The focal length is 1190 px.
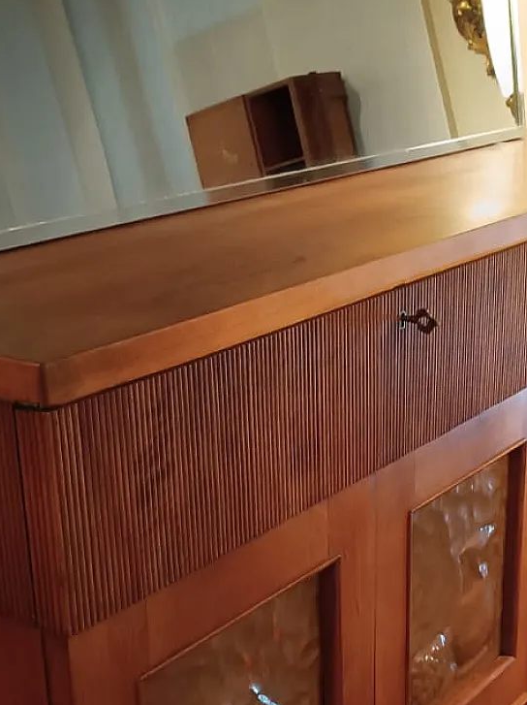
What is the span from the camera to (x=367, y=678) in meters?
1.12

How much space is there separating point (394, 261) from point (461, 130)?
800mm

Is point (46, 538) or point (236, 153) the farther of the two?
point (236, 153)

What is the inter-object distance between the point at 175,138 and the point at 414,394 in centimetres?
41

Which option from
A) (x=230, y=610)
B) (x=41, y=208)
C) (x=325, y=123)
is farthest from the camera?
(x=325, y=123)

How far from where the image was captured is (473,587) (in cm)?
133

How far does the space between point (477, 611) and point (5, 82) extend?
76 cm

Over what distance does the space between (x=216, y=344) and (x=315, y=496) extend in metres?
0.20

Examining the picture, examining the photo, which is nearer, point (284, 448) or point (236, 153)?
point (284, 448)

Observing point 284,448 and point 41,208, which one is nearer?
point 284,448

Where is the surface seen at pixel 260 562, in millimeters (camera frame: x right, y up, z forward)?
(-3, -171, 954)

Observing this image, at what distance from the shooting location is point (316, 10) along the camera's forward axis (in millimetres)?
1512

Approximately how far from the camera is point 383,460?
107 cm

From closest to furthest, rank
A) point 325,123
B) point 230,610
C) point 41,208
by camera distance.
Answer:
1. point 230,610
2. point 41,208
3. point 325,123

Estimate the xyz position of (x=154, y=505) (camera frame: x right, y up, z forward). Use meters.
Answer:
(-0.08, -0.11, 0.83)

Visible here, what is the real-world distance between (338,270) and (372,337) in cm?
8

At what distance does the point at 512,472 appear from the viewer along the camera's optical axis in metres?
1.35

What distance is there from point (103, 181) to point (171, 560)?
504 millimetres

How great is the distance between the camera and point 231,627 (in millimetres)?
962

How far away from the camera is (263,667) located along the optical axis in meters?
1.01

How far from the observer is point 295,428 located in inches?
37.5

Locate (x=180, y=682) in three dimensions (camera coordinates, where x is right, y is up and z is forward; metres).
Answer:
(-0.07, -0.26, 0.93)

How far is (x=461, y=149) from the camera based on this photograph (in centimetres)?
176
